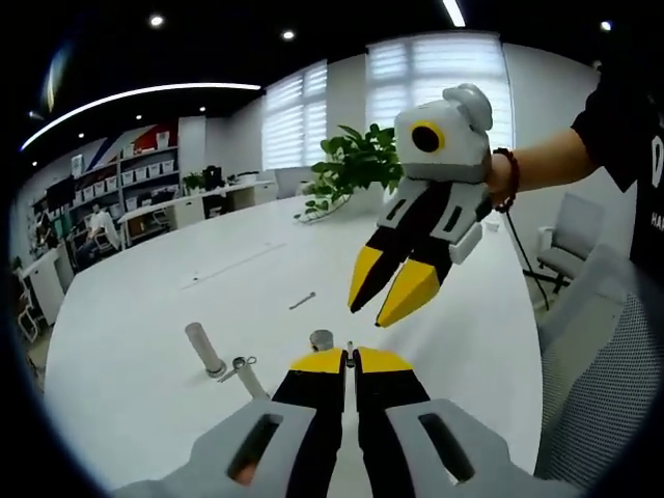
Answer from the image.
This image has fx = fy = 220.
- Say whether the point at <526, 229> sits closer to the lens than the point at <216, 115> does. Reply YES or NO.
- YES.
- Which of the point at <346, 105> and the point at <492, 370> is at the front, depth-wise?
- The point at <492, 370>.
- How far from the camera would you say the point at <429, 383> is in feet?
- 0.6 feet.
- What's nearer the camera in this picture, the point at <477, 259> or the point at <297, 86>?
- The point at <477, 259>.
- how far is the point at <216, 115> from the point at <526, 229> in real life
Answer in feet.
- 22.1 feet.
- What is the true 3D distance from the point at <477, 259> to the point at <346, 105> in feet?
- 9.5 feet.
